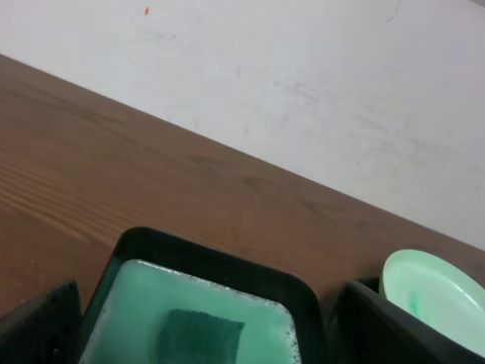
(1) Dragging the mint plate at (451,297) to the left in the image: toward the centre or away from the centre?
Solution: Toward the centre.
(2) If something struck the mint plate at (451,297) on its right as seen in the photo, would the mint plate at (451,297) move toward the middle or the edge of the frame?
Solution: The middle.
